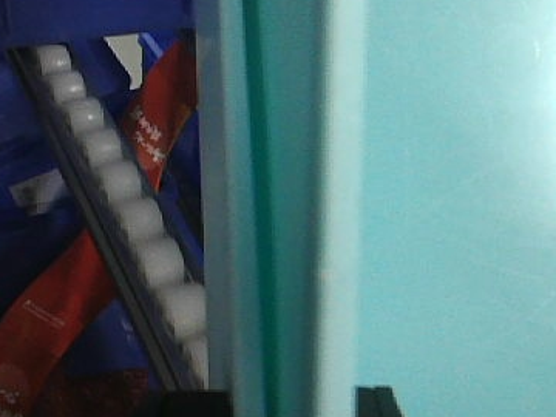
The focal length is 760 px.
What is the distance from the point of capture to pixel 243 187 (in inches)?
3.99

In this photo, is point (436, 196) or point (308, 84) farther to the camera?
point (436, 196)

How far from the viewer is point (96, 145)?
0.504 metres

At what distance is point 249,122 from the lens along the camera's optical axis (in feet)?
0.338

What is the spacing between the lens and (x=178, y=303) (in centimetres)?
40.4

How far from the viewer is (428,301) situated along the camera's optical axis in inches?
7.29

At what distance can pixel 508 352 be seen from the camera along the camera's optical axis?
7.60 inches

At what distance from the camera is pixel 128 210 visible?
45.7 centimetres

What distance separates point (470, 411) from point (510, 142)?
6.9 cm

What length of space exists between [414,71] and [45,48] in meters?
0.454

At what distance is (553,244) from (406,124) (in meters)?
0.050

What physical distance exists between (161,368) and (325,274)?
0.319 m

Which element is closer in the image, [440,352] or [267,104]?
[267,104]

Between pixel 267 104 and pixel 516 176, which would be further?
pixel 516 176

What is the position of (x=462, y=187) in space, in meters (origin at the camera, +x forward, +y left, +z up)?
(0.178, -0.043, 0.005)

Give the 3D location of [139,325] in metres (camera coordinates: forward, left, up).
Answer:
(0.398, 0.073, -0.062)

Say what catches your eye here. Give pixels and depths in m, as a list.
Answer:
- pale light-blue bin (518, 187): 0.181 m

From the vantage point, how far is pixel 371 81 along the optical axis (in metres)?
0.169
